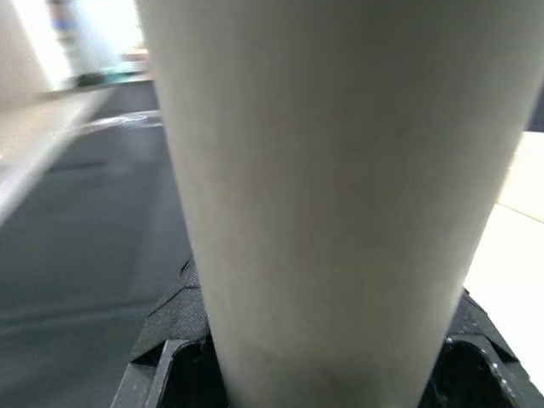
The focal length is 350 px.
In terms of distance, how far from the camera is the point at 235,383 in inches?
2.28

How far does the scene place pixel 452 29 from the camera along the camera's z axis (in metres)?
0.031

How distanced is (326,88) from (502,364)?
58 millimetres

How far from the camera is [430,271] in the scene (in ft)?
0.156

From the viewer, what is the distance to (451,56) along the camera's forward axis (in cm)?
3.3

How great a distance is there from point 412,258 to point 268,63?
1.20 inches

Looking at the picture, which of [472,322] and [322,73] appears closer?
[322,73]

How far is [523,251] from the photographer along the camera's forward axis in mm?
213

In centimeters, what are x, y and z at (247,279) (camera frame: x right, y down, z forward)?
(-0.3, 1.1, 5.0)

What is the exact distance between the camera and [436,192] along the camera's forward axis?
40mm

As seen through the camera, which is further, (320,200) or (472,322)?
(472,322)

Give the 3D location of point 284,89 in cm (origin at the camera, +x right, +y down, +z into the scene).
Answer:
(0.1, -1.2, 3.5)

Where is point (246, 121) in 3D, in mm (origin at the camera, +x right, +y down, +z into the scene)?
(-3, -9, 38)

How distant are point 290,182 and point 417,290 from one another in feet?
0.083

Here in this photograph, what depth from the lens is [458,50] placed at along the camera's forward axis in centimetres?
3.2

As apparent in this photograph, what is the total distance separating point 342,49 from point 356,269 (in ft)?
0.089

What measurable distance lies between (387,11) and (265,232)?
0.091ft

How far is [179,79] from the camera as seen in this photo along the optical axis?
0.129 feet

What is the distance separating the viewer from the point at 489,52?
0.033 meters

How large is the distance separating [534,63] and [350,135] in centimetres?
2.1
